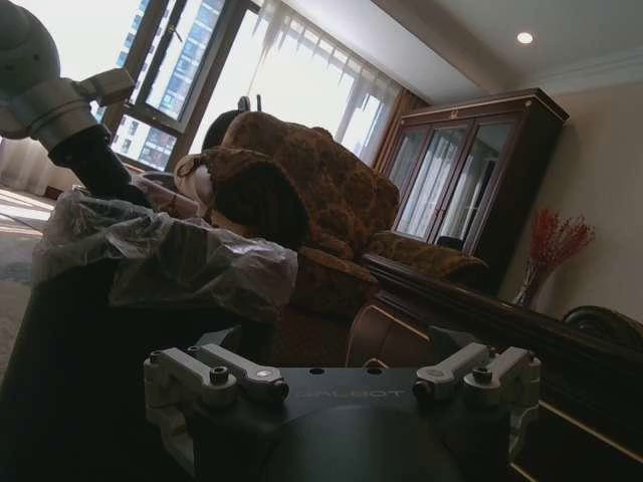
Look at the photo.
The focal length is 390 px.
point 227,40 distance from lens (centimetres) = 351
straight-line distance point 181,102 to point 183,232 (centimetres) = 357
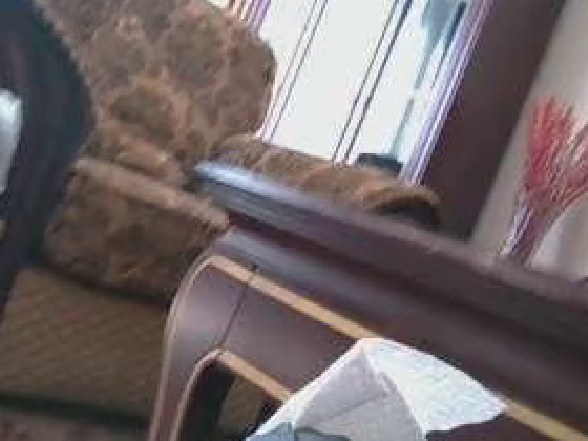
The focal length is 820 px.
point 446,154 distance from lens (centimetres) = 308
straight-line distance point 534,141 to point 78,190 (centimetres) = 200
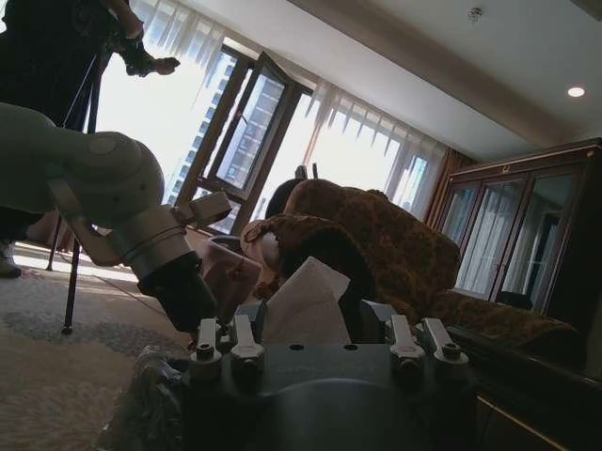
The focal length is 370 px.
point 469,115 distance from lens (centimetres) = 318
straight-line distance point 351,88 to point 358,256 (centimetres) = 292
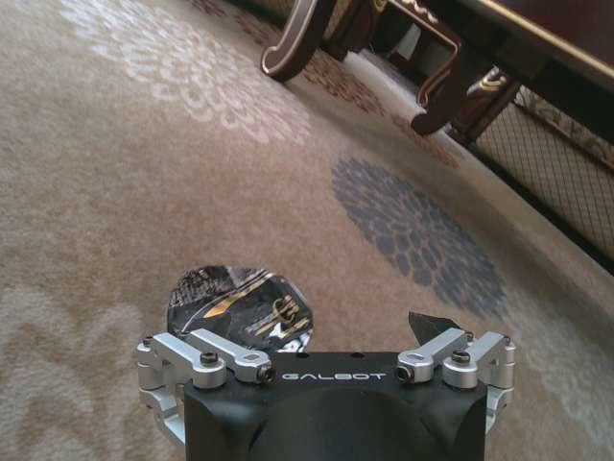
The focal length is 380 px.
the wad near 234,305 distance from lens (centimetres) = 25
straight-line distance the wad near 234,305 to point 360,313 (centimetres) = 17
